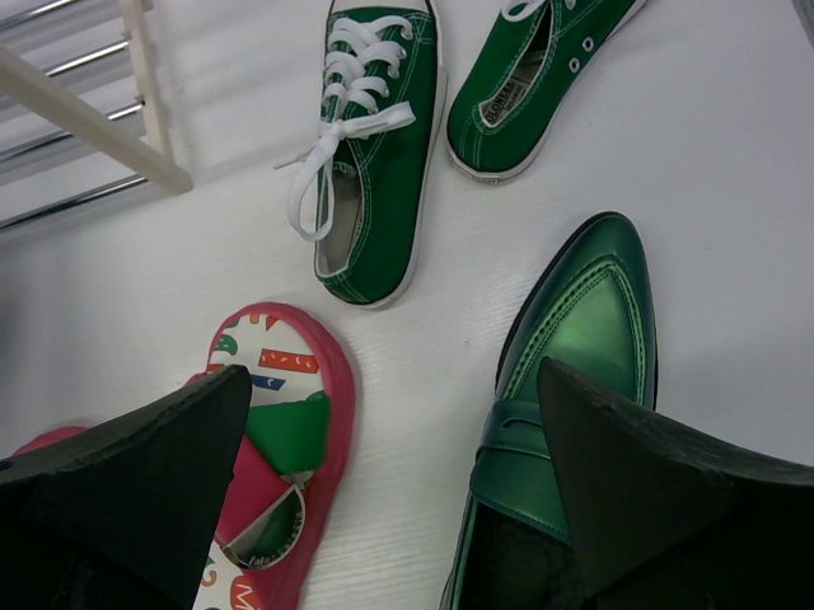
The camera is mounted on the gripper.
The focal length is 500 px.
how far away is the green sneakers at (x=375, y=165) from the camera in this shot
Reply in plain English.
Answer:
I'd say 32 centimeters.
So is the green sneakers at (x=375, y=165) left of the fingers, or right of them? Reply in plain English.
Answer:
The answer is left.
